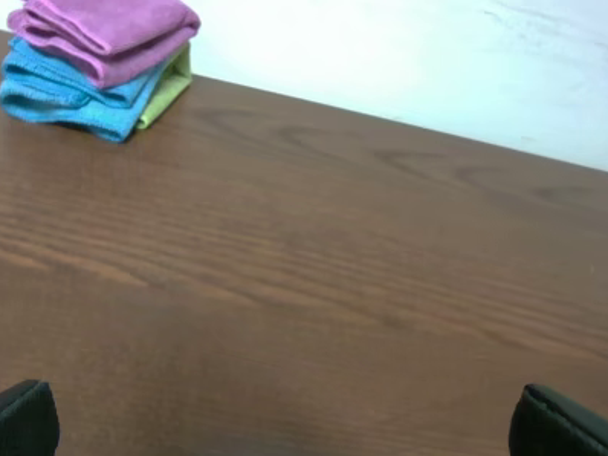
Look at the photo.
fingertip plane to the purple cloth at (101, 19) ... 37.1 centimetres
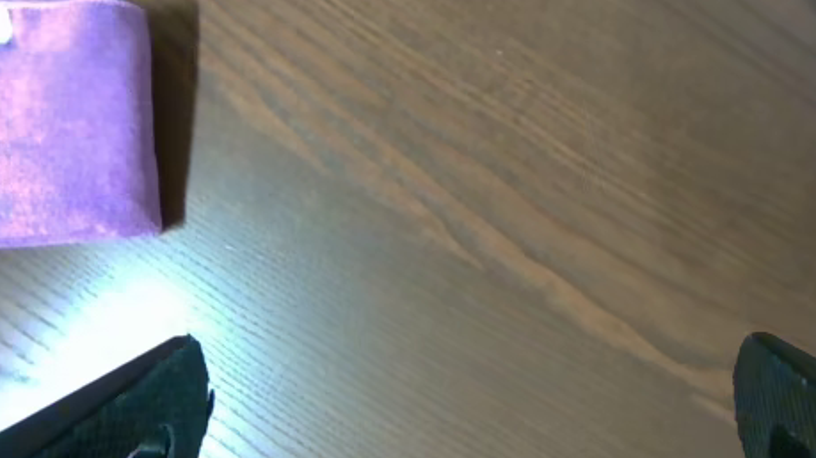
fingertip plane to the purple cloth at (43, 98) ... 21.0 centimetres
